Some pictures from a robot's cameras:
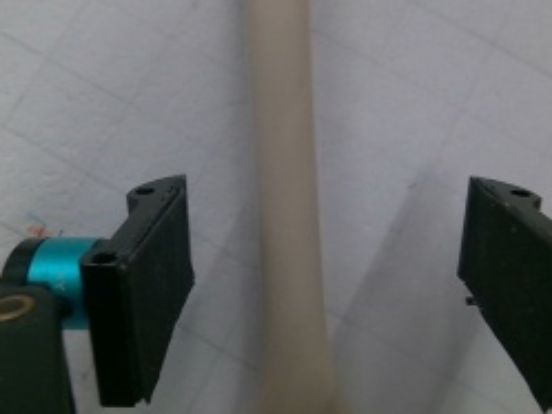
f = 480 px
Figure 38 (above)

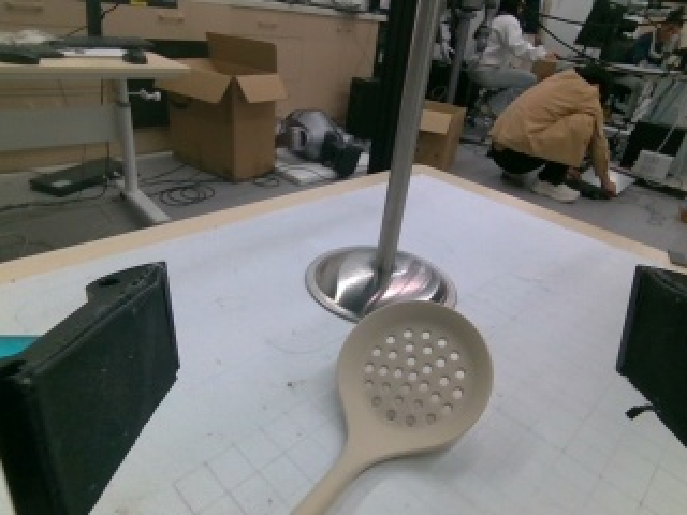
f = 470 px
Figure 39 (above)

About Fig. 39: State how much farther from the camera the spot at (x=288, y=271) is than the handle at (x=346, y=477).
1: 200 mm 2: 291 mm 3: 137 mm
1

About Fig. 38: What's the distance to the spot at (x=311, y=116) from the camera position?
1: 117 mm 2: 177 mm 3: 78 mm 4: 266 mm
1

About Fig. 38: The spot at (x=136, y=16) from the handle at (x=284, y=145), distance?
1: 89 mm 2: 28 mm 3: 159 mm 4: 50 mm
4

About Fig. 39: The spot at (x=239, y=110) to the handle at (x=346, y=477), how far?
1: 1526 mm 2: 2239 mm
2

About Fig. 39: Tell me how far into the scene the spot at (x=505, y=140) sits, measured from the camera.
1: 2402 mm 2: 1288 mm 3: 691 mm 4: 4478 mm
1

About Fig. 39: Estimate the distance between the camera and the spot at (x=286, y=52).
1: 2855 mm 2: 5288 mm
1

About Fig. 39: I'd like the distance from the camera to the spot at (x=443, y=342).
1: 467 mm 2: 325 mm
2

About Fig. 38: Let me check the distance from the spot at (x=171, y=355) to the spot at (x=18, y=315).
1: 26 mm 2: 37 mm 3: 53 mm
3

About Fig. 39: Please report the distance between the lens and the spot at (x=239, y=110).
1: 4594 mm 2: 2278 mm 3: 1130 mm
2

